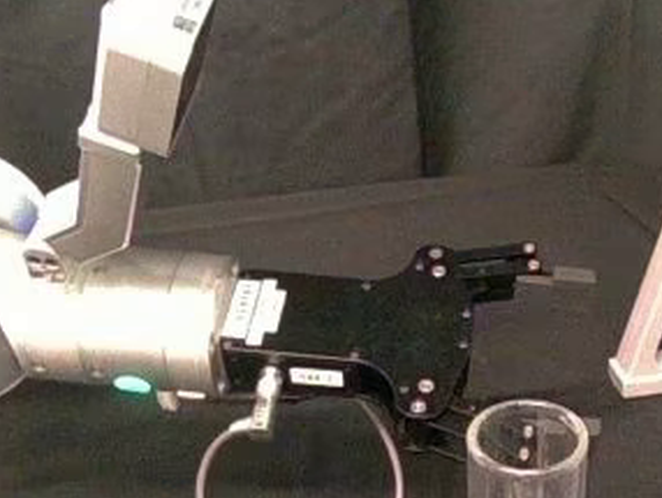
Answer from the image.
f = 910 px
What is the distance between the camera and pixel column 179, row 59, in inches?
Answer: 10.4 inches
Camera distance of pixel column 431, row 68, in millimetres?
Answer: 768 millimetres
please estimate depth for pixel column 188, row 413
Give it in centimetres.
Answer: 51.3 centimetres
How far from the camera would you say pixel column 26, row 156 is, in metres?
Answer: 0.787 metres
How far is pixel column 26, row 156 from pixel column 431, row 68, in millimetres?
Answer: 337 millimetres
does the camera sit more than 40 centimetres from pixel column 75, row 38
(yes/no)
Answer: yes
